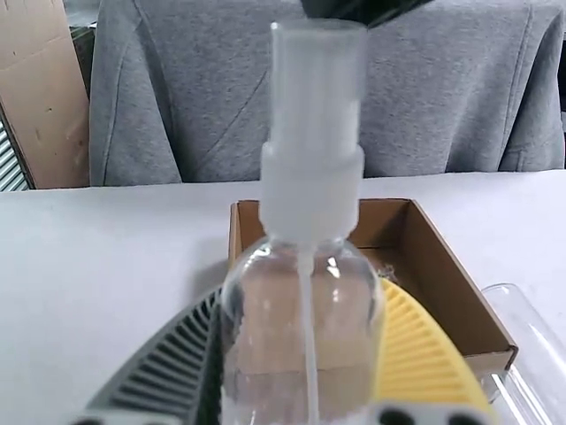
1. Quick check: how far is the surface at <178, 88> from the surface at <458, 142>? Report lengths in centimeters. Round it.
Close to 34 cm.
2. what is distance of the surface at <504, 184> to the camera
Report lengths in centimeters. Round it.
Maybe 47 cm.
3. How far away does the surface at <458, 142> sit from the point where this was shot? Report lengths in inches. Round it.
The camera is 20 in from the surface at <458, 142>.
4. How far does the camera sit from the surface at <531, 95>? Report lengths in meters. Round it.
Around 0.47 m.
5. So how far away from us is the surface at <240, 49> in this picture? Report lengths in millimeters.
That's 397 mm.
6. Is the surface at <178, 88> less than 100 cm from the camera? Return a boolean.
True
